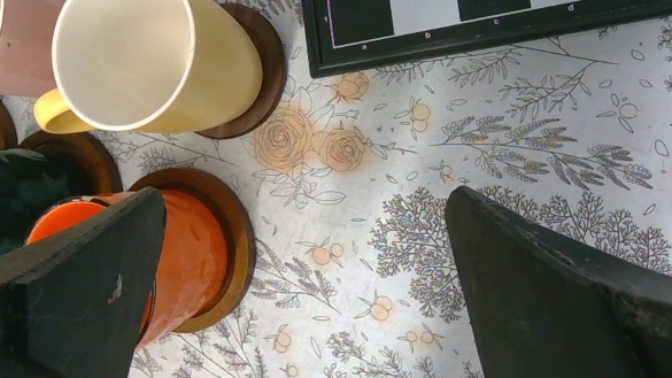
- How far is the yellow cup at [213, 68] laterally from where the fingertips are?
- 45 millimetres left
- Where's the orange cup at [193, 255] relative to the claw, left or right?
- left
